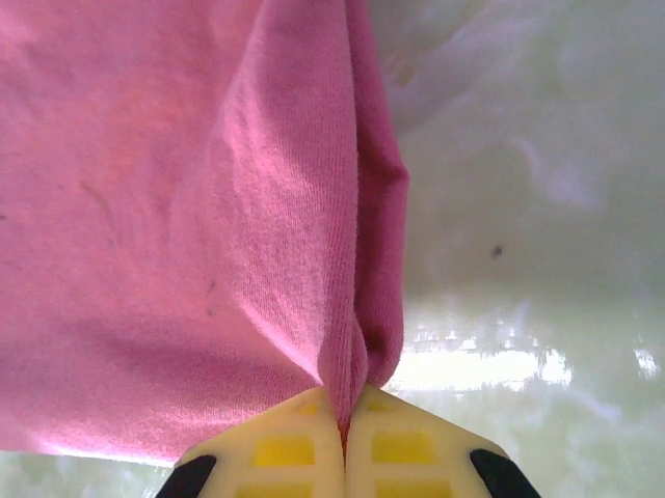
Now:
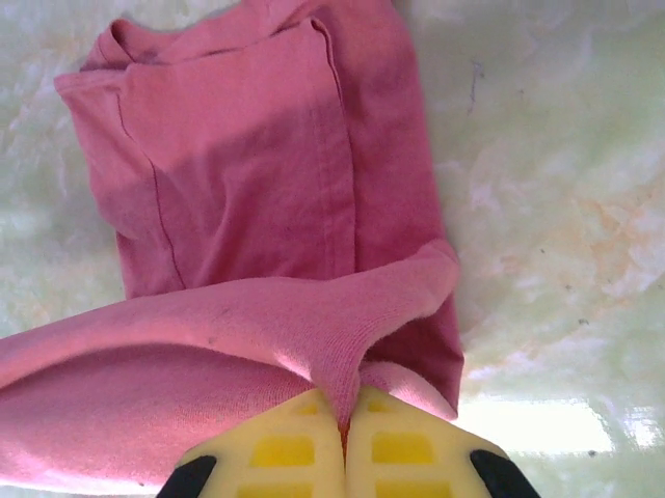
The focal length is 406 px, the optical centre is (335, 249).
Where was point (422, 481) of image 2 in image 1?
on the gripper
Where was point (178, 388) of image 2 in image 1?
moved
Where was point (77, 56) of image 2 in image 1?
out of view
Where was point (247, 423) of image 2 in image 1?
on the gripper
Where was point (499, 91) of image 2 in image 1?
out of view
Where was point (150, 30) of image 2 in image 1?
out of view
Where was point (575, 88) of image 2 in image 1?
out of view
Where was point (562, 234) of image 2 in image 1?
out of view
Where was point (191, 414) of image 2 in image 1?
moved
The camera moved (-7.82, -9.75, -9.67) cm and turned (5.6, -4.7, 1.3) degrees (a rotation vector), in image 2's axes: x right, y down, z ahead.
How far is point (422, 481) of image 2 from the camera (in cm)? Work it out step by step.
Same point in image 1: it moves with the camera, so can't triangulate
Depth by eye ≈ 5.9 cm
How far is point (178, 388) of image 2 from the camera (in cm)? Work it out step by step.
Same point in image 1: it moved, so can't triangulate
Depth by eye ≈ 14.0 cm
